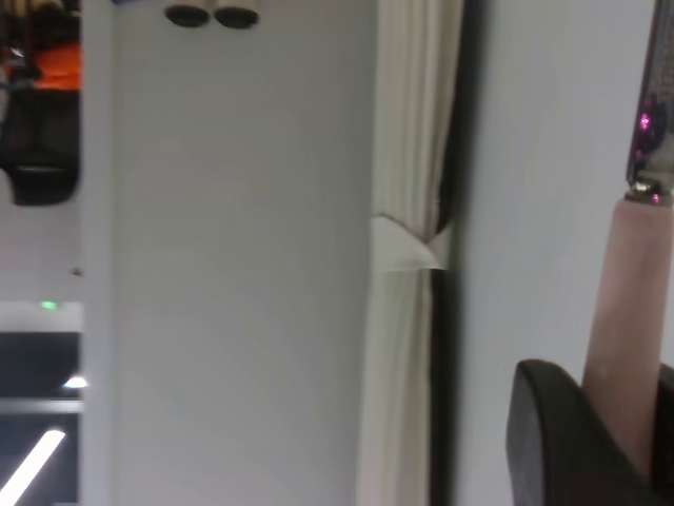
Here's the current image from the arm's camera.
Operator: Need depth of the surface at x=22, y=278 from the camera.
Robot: The depth is 3.407 metres.
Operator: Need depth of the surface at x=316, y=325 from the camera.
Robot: The depth is 1.428 metres.
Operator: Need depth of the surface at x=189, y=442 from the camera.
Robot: The depth is 1.456 metres.
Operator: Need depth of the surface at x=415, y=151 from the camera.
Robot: The depth is 1.126 metres.
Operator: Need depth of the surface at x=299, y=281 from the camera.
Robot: The depth is 1.419 metres.
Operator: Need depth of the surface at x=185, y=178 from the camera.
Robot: The depth is 1.401 metres.
